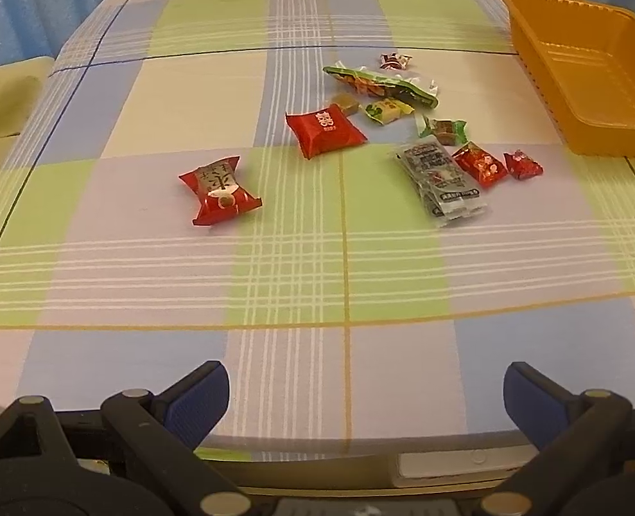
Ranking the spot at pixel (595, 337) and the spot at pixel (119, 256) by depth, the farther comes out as the spot at pixel (119, 256).
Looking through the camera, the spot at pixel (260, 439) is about 26.5 centimetres away.
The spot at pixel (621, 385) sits 27.1 centimetres from the camera.
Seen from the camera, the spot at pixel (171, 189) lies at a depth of 38.3 centimetres.
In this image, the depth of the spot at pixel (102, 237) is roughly 35.4 centimetres.
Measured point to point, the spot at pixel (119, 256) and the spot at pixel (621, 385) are 37.3 centimetres apart.
